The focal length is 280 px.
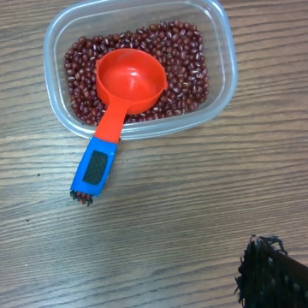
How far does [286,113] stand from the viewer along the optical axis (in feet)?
1.094

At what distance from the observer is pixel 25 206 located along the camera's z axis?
285 millimetres

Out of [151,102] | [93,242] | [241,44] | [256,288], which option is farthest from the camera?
[241,44]

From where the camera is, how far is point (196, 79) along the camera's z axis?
0.275m

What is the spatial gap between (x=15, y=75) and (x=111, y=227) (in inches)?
7.72

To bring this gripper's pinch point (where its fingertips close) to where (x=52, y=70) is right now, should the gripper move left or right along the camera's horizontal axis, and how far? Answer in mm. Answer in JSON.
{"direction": "left", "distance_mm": 69}

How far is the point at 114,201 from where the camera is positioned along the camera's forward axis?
302mm

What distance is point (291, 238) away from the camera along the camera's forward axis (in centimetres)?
33.5

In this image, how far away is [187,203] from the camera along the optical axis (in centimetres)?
31.5

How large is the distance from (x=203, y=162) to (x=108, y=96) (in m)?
0.138

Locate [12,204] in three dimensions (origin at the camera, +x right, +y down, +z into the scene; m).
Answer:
(-0.154, 0.056, 0.283)

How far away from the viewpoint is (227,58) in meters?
0.249

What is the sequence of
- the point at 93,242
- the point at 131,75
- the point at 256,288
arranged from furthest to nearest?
the point at 93,242 → the point at 131,75 → the point at 256,288

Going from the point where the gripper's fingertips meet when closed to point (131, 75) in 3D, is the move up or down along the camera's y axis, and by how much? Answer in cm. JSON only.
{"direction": "up", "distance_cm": 11.2}

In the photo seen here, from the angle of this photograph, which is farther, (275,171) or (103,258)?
(275,171)

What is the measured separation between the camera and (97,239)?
0.980ft

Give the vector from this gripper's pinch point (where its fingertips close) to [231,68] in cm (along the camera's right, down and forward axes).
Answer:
(7.9, -10.7, 15.2)

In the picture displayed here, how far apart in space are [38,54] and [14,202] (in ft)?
0.540

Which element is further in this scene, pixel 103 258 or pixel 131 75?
pixel 103 258

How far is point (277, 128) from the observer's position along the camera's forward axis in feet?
1.089

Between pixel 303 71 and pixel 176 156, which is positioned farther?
pixel 303 71

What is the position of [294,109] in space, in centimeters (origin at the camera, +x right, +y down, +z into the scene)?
(15.4, -4.9, 33.5)

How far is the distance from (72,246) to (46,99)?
16.3 cm

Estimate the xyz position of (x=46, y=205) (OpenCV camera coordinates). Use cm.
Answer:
(-11.8, 5.7, 28.9)

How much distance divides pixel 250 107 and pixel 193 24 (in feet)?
0.373

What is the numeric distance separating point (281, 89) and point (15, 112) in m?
0.296

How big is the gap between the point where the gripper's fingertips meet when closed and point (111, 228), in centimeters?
21.5
